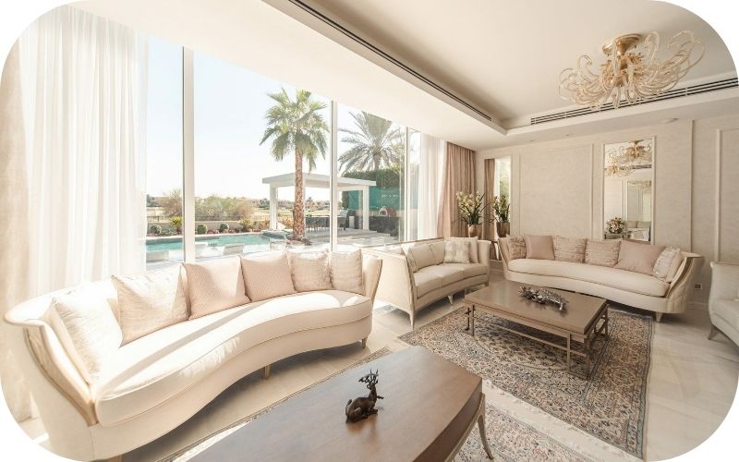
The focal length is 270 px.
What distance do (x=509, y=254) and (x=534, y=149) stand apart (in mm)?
2184

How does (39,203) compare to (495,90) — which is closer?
(39,203)

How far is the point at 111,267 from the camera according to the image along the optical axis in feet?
6.86

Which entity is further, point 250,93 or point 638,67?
point 250,93

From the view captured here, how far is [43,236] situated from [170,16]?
1.70 meters

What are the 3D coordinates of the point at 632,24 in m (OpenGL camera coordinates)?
(2.23, 1.75, -2.29)

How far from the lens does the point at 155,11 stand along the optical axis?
1.79 metres

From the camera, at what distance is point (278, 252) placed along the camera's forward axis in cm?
277

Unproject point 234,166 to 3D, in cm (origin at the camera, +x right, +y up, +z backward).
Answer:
(-149, 71, -298)

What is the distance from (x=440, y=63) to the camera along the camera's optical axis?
2.99 meters

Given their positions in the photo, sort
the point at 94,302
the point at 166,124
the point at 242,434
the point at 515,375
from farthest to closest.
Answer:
the point at 166,124 → the point at 515,375 → the point at 94,302 → the point at 242,434

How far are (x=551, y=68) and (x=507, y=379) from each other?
3.31m

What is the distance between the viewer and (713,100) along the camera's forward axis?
10.2 ft

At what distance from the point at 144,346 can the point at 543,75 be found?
4578 millimetres

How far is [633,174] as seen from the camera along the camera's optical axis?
13.9 ft

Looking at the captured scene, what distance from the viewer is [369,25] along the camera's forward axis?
2.36 metres

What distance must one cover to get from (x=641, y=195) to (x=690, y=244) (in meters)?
0.89

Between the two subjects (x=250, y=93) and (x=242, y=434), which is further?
(x=250, y=93)

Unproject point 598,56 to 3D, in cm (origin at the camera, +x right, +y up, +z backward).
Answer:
(237, 180, -280)

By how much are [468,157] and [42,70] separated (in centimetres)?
588

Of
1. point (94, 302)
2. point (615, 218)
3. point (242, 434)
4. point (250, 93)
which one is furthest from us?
point (615, 218)

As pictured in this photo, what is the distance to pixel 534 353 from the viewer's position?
2.42 m

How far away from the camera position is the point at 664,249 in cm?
356
